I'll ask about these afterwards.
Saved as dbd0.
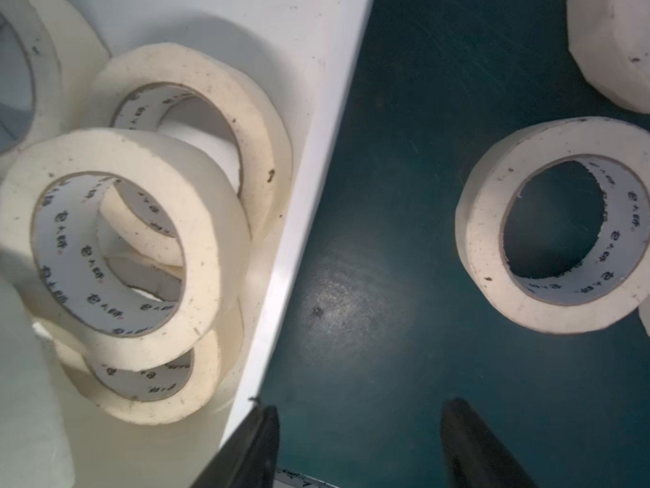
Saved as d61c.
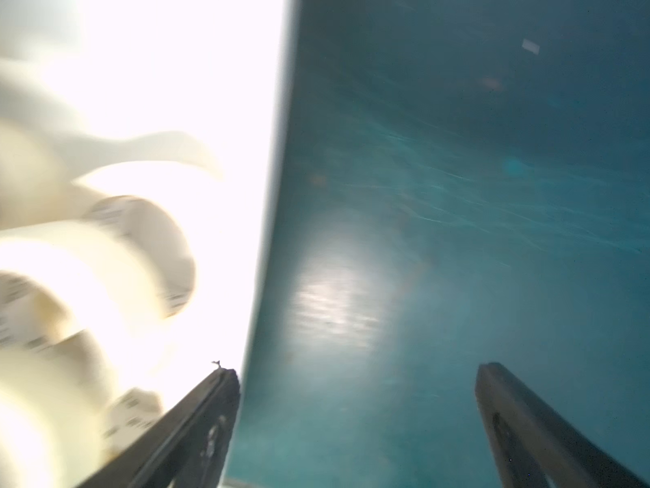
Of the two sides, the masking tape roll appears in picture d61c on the left.
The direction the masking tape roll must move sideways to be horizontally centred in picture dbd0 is right.
